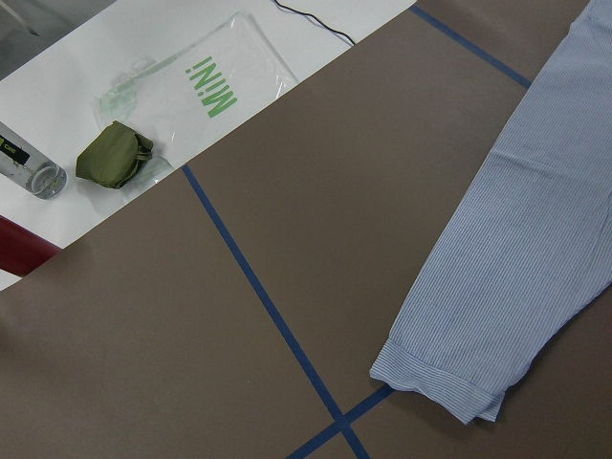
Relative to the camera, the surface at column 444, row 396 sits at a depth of 39.6 centimeters.
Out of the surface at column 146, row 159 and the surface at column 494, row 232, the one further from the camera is the surface at column 146, row 159.
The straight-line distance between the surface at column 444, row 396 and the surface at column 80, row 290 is 45.9 centimeters.
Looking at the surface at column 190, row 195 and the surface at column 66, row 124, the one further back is the surface at column 66, row 124.
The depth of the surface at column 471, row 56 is 57.4 centimeters.
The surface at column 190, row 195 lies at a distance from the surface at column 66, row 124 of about 48.2 centimeters.
